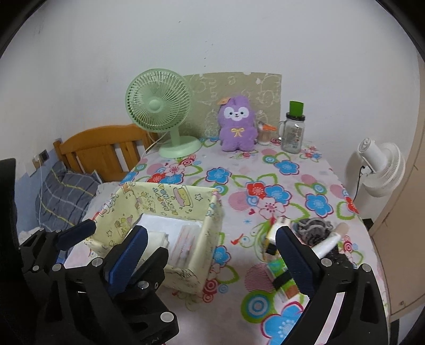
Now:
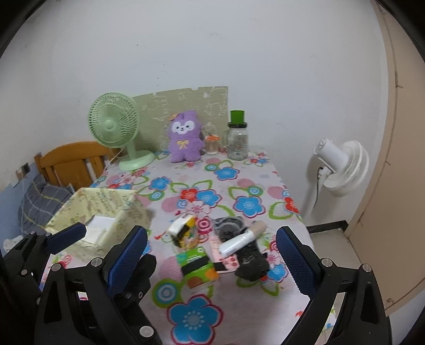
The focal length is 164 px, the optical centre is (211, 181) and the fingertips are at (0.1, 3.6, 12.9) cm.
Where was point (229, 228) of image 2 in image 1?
[318, 231]
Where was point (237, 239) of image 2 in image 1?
[326, 243]
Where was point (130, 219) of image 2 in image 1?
[213, 225]
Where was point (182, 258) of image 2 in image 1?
[276, 266]
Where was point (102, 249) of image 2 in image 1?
[195, 276]
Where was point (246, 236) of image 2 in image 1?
[334, 239]
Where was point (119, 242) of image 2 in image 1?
[206, 260]
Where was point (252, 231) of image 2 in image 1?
[339, 234]
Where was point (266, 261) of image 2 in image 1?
[350, 262]
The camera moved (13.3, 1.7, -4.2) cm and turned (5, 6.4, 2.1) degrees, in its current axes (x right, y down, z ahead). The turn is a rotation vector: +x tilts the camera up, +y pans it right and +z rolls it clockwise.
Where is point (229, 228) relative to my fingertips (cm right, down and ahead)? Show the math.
In image 1: (318, 231)
Lens distortion: too large to triangulate
Estimated depth: about 29.3 cm
Right of the camera: about 3.4 cm
Down from the camera: about 8.6 cm
Offset = (right, down, depth) - fingertips = (3.4, 8.6, 29.3) - (0.1, 3.6, 12.9) = (3.3, 5.0, 16.4) cm
Between the fingers? no
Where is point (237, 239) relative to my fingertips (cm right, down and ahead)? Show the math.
In image 1: (326, 243)
Lens distortion: too large to triangulate
Estimated depth: about 26.2 cm
Right of the camera: about 4.5 cm
Down from the camera: about 9.8 cm
Offset = (right, down, depth) - fingertips = (4.5, 9.8, 26.2) - (0.1, 3.6, 12.9) = (4.4, 6.2, 13.3) cm
Between the fingers? no
